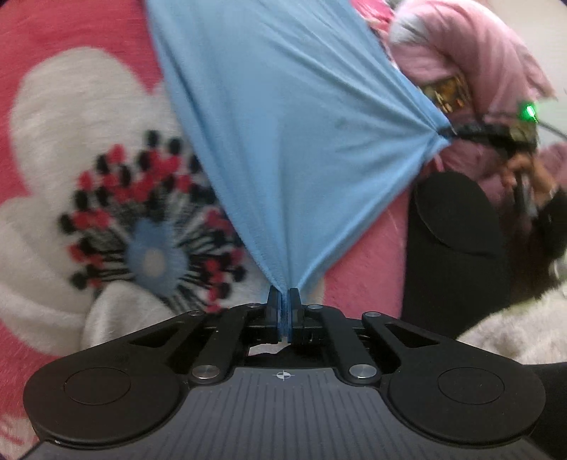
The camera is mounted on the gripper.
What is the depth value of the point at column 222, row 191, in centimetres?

14.5 cm.

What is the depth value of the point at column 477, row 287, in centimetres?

27.1 cm.

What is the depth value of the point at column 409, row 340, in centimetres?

7.9 cm.

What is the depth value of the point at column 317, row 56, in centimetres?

21.9 cm.

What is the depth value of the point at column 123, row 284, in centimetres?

11.5 cm.

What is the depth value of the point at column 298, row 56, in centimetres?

19.8 cm.

